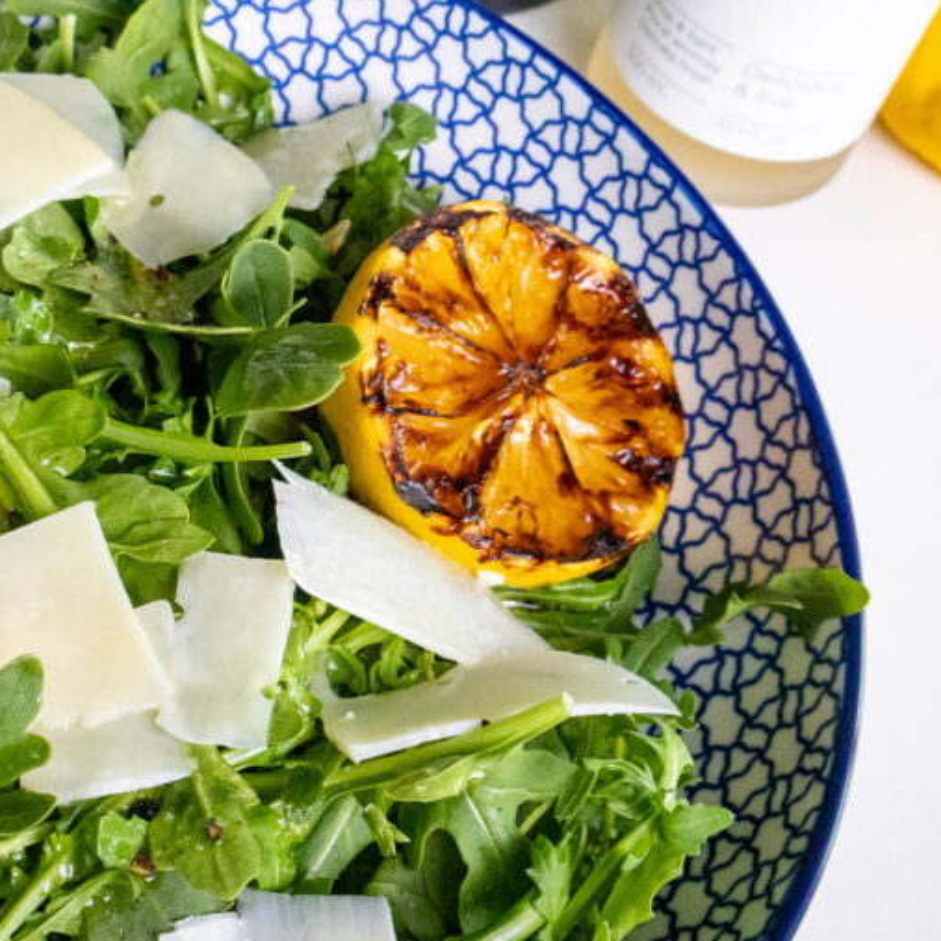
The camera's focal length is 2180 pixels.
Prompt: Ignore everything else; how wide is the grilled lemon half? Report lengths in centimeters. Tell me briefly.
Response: Close to 5.7 centimetres.

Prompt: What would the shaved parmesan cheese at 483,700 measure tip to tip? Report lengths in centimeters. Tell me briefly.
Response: It's 5.0 centimetres long.

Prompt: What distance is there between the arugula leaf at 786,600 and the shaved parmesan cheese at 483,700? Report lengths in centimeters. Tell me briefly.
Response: Somewhere around 6.1 centimetres.

